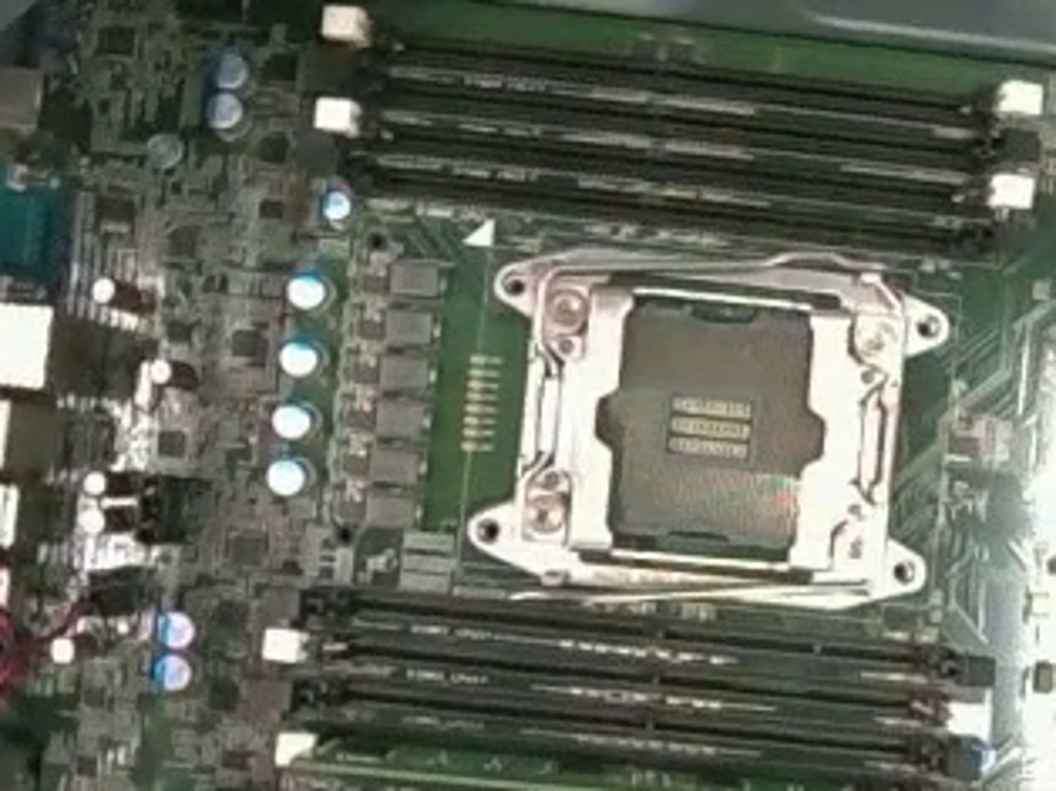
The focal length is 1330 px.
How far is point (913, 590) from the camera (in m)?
0.30
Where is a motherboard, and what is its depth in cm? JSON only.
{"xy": [613, 435], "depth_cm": 30.1}
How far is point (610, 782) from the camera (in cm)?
30.2
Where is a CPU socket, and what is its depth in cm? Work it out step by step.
Pixel: (711, 419)
Edge pixels: (524, 407), (892, 442)
Size in pixels = sqrt((892 - 524)^2 + (442 - 407)^2) = 370 px
True size: about 8.4 cm
Depth = focal length * true size / size in pixels = 1330 * 8.4 / 370 = 30.2 cm
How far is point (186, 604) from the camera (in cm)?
30.0
